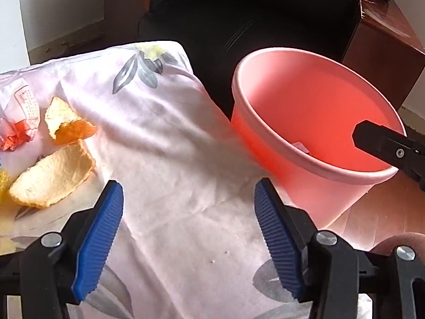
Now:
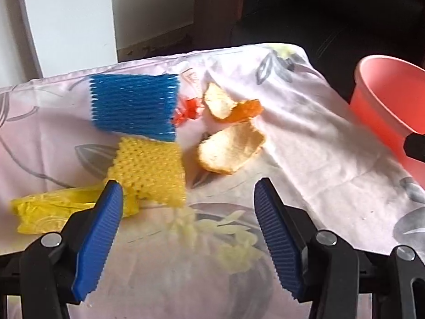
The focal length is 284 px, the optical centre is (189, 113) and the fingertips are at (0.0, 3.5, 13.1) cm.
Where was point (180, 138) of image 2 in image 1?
[12, 164]
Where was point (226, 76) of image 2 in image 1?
[78, 87]
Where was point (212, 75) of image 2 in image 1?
[63, 87]
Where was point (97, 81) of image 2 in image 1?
out of view
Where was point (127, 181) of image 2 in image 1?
out of view
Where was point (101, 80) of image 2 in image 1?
out of view
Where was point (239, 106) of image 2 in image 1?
[62, 128]
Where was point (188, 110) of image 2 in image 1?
[19, 133]
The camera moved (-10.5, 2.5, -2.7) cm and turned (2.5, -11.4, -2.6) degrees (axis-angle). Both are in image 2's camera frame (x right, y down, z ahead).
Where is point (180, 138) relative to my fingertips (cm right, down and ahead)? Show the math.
Match in image 1: (12, 164)
Lens distortion: too large to triangulate
Depth ≈ 27.1 cm
Right of the camera = (x − centre x) × depth ÷ focal length = (180 − 189) × 27.1 ÷ 284 = -0.9 cm
Down from the camera = (y − centre y) × depth ÷ focal length = (138 − 113) × 27.1 ÷ 284 = 2.4 cm
Offset = (right, down, depth) − fingertips = (-0.9, 2.4, 27.1) − (0.0, 3.5, 13.1) = (-0.9, -1.1, 14.0) cm
Between the fingers? no
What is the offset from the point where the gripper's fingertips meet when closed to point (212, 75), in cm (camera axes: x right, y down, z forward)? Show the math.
Match in image 1: (63, 87)
Lens distortion: too large to triangulate
Depth ≈ 34.1 cm
Right of the camera = (x − centre x) × depth ÷ focal length = (212 − 189) × 34.1 ÷ 284 = 2.8 cm
Down from the camera = (y − centre y) × depth ÷ focal length = (75 − 113) × 34.1 ÷ 284 = -4.6 cm
Offset = (right, down, depth) − fingertips = (2.8, -4.6, 34.1) − (0.0, 3.5, 13.1) = (2.8, -8.1, 21.0) cm
Between the fingers? no
